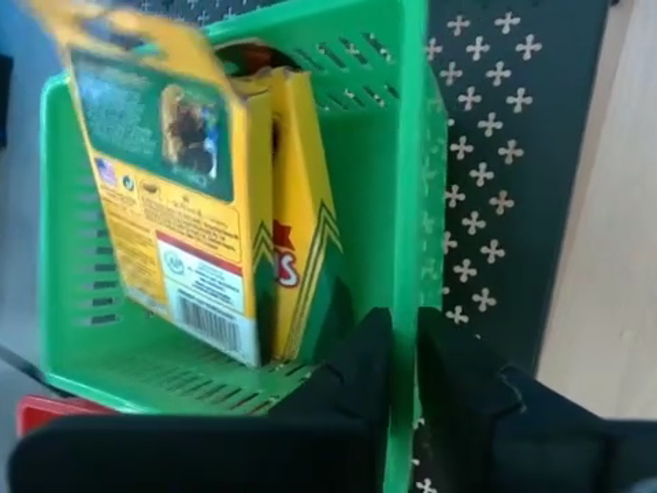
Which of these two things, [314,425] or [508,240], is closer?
[314,425]

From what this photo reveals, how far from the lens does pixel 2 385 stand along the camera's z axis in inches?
94.94

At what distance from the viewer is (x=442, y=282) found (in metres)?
0.15

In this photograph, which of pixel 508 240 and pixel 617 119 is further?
pixel 617 119

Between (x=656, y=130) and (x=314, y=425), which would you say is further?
(x=656, y=130)

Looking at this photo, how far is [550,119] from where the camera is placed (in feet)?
0.42

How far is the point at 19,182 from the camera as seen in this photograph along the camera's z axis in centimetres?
223.3

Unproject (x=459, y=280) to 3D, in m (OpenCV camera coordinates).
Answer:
(0.044, 0.011, 0.145)

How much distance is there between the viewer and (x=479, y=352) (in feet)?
0.25

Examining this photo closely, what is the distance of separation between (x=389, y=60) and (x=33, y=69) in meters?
2.53

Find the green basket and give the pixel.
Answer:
(404, 165)

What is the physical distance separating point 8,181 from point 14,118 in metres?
0.31

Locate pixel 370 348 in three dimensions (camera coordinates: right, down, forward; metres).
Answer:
(0.008, 0.019, 0.080)

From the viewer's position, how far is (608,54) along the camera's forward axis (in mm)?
246

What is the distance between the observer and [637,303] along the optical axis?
0.796 feet

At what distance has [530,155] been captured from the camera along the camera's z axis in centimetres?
13.1

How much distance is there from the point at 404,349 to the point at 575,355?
0.714 ft
